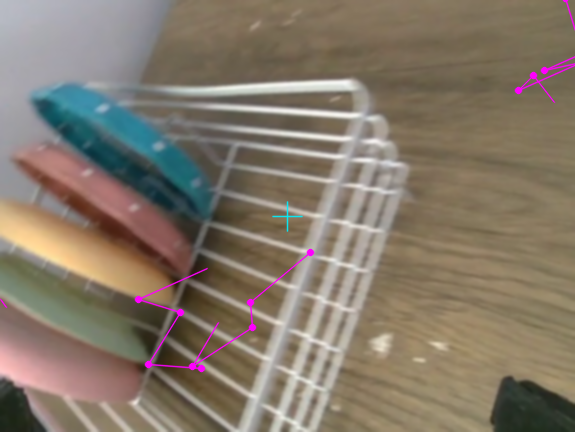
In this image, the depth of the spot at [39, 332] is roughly 38.8 cm.
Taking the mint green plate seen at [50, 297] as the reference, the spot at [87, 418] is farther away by 16.9 cm.
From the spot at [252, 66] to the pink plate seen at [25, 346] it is 36.8 cm.
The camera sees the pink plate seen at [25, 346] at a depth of 36.7 cm.
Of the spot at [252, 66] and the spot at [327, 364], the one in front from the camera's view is the spot at [327, 364].
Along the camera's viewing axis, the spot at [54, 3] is 68.1 cm out.
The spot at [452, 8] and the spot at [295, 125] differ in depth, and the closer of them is the spot at [452, 8].
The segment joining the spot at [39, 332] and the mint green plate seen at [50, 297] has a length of 3.5 cm.
